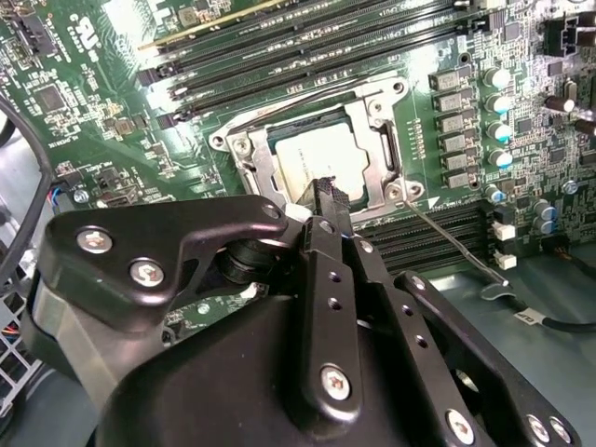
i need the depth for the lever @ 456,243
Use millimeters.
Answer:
212 mm
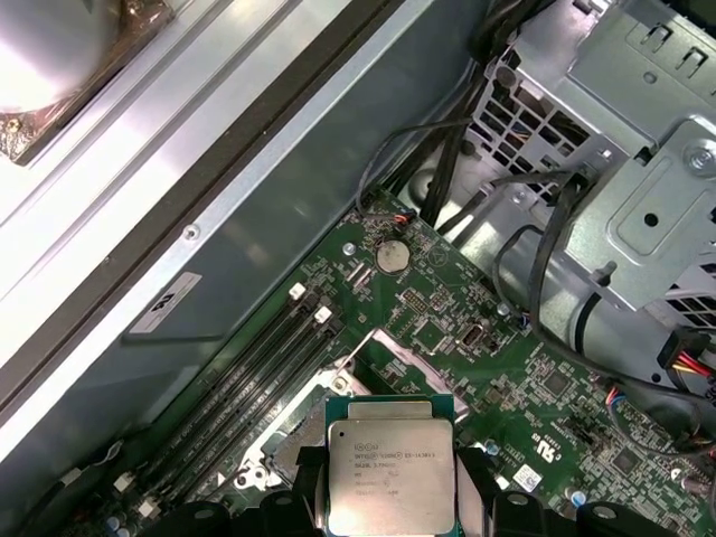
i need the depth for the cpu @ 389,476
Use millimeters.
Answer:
148 mm
